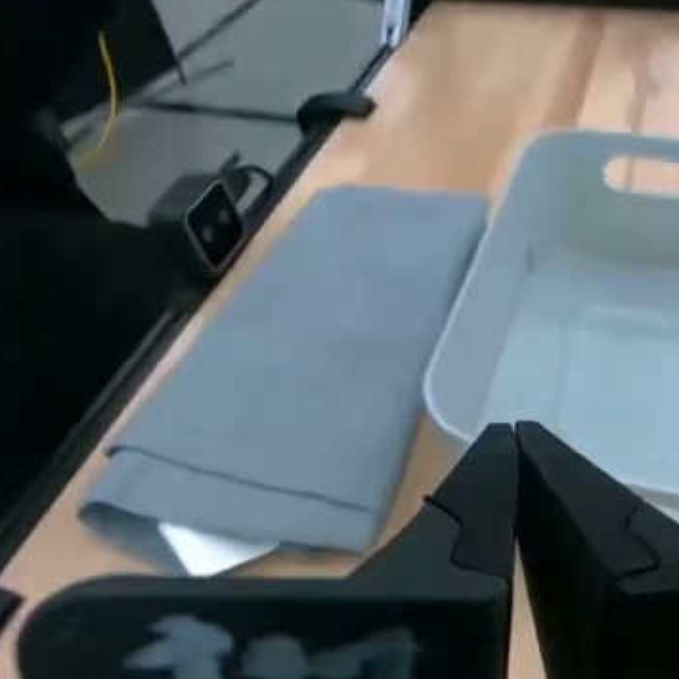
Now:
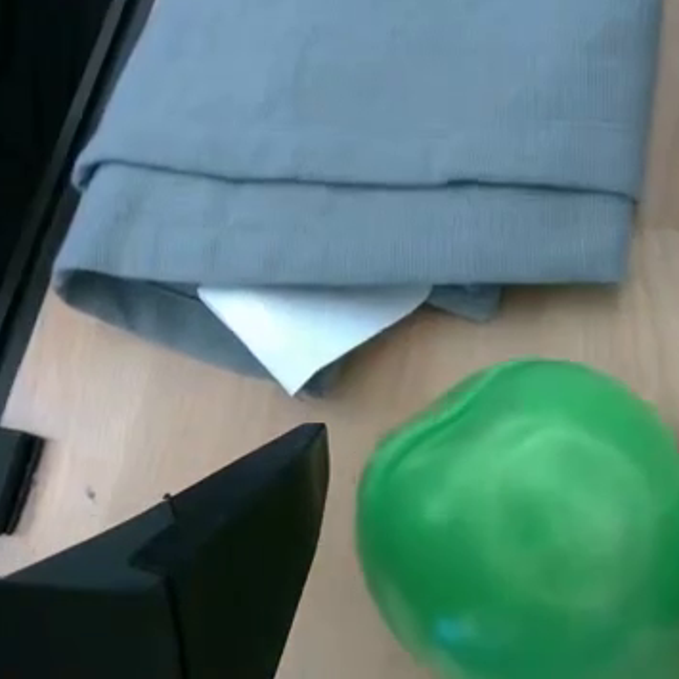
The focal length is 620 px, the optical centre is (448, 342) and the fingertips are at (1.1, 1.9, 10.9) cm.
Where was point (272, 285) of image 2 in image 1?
[201, 527]
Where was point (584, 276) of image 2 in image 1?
[349, 547]
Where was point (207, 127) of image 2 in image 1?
[191, 441]
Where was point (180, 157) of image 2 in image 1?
[173, 453]
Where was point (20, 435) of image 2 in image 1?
[8, 592]
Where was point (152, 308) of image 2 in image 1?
[125, 529]
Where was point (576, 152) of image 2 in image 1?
[359, 488]
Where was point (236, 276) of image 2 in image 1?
[185, 520]
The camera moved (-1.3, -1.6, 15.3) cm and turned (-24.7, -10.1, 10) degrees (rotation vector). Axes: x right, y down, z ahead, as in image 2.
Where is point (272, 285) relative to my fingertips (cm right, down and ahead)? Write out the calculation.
Match in image 1: (201, 527)
Lens distortion: small
With the camera's turn undone = (201, 527) rotated by (24.7, 10.1, -10) degrees = (339, 280)
Disparity in x = 339 - 272 = 67 px
Pixels from centre = 339 - 448 = -109 px
Depth = (focal length * move right - pixels from centre * move ahead) / disparity = (620 * (-1.3) - (-109) * 15.3) / 67 = (-806 - (-1667.7)) / 67 = 861.7 / 67 = 12.9 cm
Right of the camera = (x - centre x) * depth / focal length = (272 - 448) * 12.9 / 620 = -3.7 cm
Down from the camera = (y - centre y) * depth / focal length = (285 - 342) * 12.9 / 620 = -1.2 cm
Offset = (right, down, depth) - fingertips = (-3.7, -1.2, 12.9) - (1.1, 1.9, 10.9) = (-4.8, -3.1, 2.0) cm
Between the fingers? no
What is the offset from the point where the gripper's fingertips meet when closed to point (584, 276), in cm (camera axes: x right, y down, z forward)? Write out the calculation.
Match in image 1: (349, 547)
Lens distortion: small
With the camera's turn undone = (349, 547) rotated by (24.7, 10.1, -10) degrees = (474, 276)
Disparity in x = 474 - 584 = -110 px
Pixels from centre = 474 - 448 = 26 px
Depth = (focal length * move right - pixels from centre * move ahead) / disparity = (620 * (-1.3) - 26 * 15.3) / (-110) = (-806 - 397.8) / (-110) = -1203.8 / (-110) = 10.9 cm
Right of the camera = (x - centre x) * depth / focal length = (584 - 448) * 10.9 / 620 = 2.4 cm
Down from the camera = (y - centre y) * depth / focal length = (276 - 342) * 10.9 / 620 = -1.2 cm
Offset = (right, down, depth) - fingertips = (2.4, -1.2, 10.9) - (1.1, 1.9, 10.9) = (1.3, -3.1, 0.0) cm
Between the fingers? no
